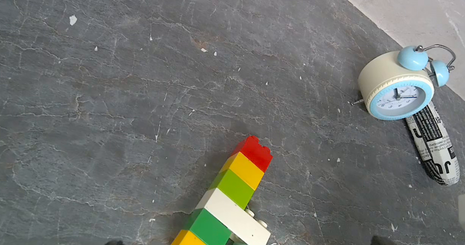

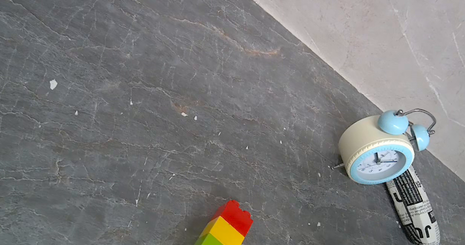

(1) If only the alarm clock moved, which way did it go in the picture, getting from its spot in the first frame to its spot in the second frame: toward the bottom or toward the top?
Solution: Toward the bottom
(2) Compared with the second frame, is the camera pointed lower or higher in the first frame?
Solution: Lower
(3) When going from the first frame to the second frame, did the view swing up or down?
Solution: Up
